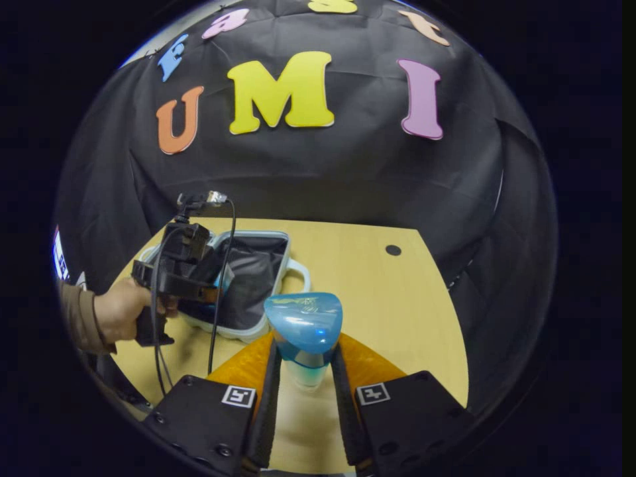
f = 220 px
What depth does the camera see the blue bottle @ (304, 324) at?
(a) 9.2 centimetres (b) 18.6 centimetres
a
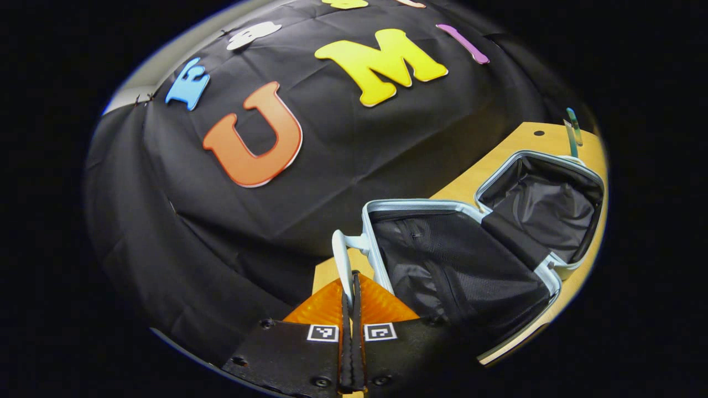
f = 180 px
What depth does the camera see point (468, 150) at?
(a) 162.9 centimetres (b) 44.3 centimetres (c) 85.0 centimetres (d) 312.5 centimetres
b
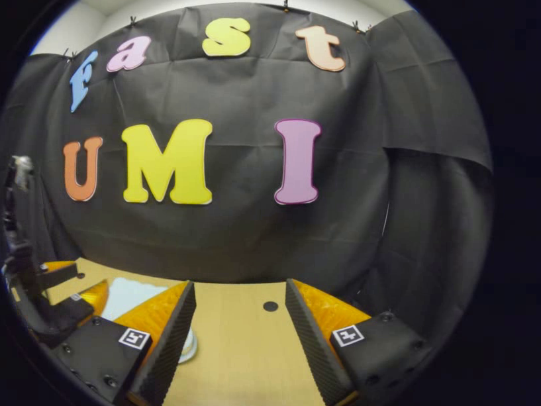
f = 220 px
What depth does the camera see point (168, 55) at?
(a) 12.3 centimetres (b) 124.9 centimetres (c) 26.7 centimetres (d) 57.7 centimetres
d
